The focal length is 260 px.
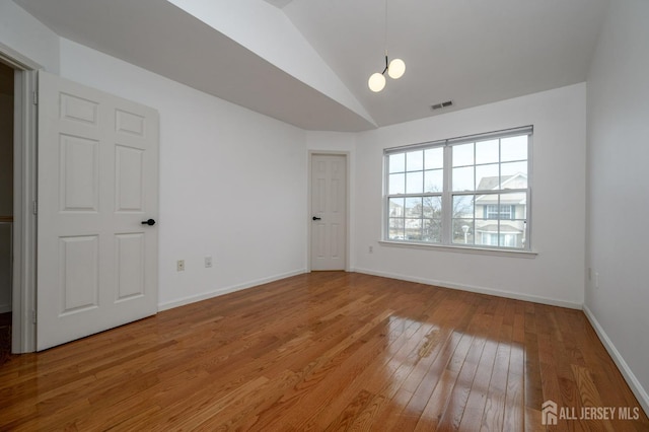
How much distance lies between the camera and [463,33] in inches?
103

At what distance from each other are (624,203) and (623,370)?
1089 mm

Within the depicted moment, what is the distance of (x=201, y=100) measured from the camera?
3.08m

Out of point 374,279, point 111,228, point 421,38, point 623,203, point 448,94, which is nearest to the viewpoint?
point 623,203

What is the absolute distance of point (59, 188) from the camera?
2027 millimetres

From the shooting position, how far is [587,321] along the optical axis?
98.5 inches

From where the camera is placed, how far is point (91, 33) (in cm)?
211

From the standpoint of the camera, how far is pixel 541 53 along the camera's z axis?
262cm

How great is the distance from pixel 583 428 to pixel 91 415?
8.03 ft

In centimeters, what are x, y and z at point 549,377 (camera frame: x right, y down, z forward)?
(143, 103, 164)

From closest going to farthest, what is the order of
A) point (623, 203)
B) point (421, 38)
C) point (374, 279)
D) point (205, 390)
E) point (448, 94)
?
1. point (205, 390)
2. point (623, 203)
3. point (421, 38)
4. point (448, 94)
5. point (374, 279)

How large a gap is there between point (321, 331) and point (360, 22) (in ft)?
10.1

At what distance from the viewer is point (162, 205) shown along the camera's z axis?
2762mm

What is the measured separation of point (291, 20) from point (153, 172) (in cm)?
218

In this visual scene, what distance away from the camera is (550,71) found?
276 centimetres

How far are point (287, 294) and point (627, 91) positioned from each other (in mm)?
3468

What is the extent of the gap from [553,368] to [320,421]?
5.32ft

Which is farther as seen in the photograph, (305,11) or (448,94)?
(448,94)

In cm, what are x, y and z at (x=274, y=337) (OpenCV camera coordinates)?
(-42, 102, 217)

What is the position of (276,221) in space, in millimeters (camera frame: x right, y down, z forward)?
(-753, 87, 4035)

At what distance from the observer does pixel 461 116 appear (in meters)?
3.58

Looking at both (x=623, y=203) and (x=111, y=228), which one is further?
(x=111, y=228)

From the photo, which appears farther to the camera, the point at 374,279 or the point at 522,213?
the point at 374,279
